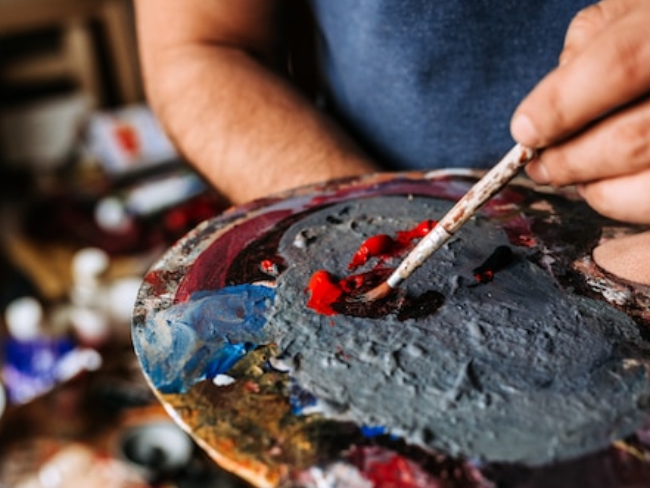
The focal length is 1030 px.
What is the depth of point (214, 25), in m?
0.594
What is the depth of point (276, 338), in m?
0.403
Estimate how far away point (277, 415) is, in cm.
37.2
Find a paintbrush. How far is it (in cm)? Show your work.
Position in the image: (454, 218)
Edges: (363, 301), (529, 148)
Apparent size = √((529 - 363)² + (301 - 148)²) = 226 px
True size ≈ 9.1 cm
Distance = focal length × true size / apparent size = 1030 × 9.1 / 226 = 41.5 cm
